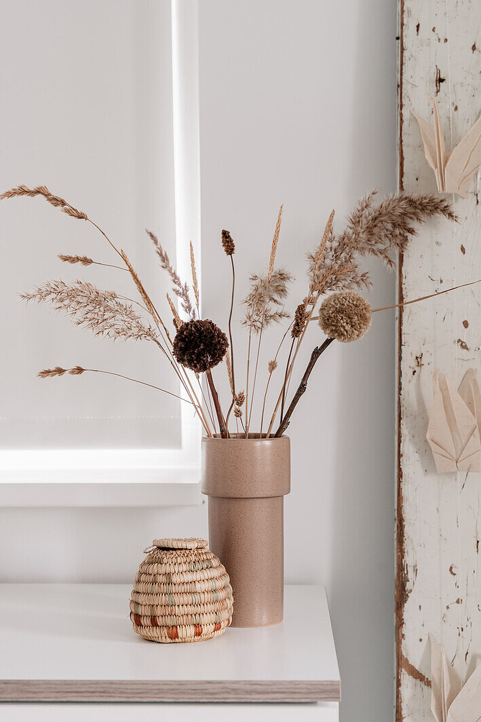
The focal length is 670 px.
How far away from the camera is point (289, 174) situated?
1.16 m

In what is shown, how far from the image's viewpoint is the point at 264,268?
1161 mm

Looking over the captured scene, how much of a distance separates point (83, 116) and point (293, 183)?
0.39 m

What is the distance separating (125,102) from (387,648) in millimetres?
1044

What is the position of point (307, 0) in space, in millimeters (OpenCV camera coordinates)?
(114, -613, 1152)

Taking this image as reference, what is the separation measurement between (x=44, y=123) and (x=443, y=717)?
1.18 meters

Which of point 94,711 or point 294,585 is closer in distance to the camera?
point 94,711

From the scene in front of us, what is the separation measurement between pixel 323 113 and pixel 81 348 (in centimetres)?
58

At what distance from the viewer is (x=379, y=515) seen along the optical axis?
1146mm

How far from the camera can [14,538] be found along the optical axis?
1202 mm

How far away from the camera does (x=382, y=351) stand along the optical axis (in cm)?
115

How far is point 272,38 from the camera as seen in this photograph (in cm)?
116

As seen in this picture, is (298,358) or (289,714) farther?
(298,358)

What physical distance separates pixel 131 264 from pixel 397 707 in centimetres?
85

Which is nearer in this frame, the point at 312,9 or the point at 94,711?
the point at 94,711

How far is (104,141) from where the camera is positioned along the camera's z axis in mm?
1182

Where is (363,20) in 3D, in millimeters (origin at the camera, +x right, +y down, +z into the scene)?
(209, -576, 1145)

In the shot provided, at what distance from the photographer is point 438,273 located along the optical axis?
3.53ft

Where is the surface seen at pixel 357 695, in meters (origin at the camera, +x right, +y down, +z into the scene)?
(0.20, 0.57, 1.14)

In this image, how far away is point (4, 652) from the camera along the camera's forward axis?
2.77ft

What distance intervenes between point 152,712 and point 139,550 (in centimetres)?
44
